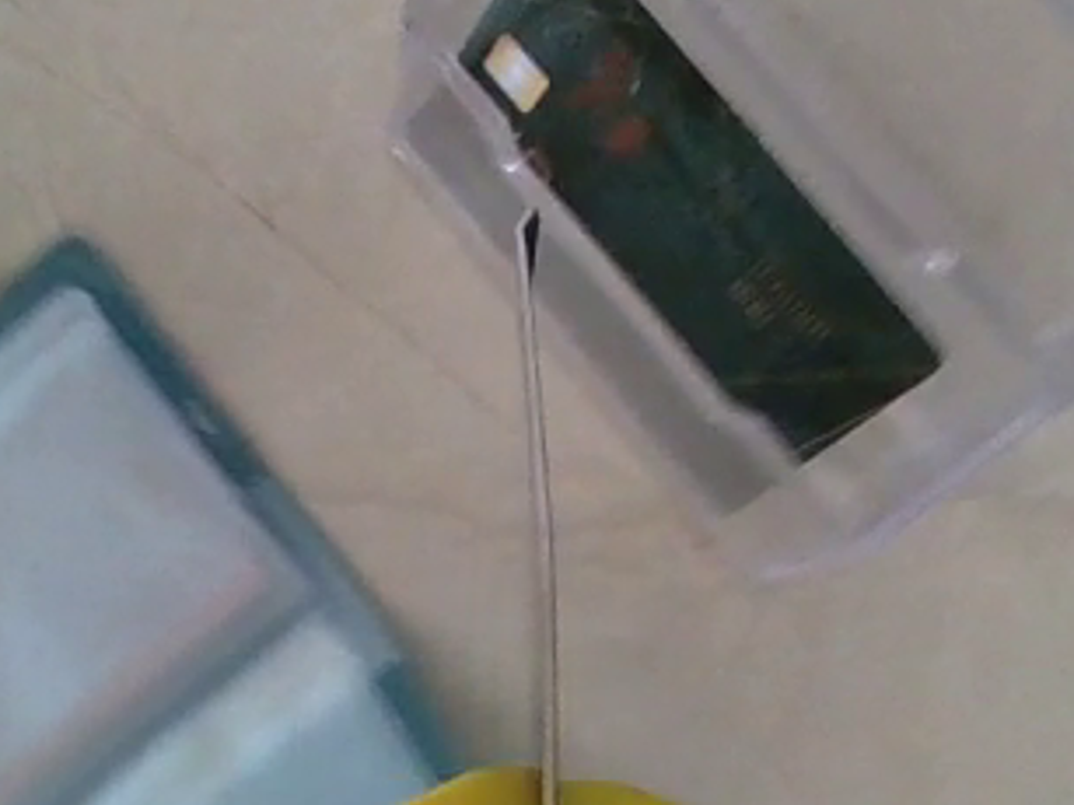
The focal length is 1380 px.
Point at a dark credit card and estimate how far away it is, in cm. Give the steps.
Pixel: (631, 138)
Opposite edges: (609, 258), (753, 135)
Apparent size = √((753 - 609)² + (258 - 135)²) = 189 px
Real size ≈ 2.8 cm
Depth = focal length · real size / apparent size = 1380 · 2.8 / 189 = 20.4 cm
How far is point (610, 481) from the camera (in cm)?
23.9
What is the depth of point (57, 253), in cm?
25.2
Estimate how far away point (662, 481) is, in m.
0.238
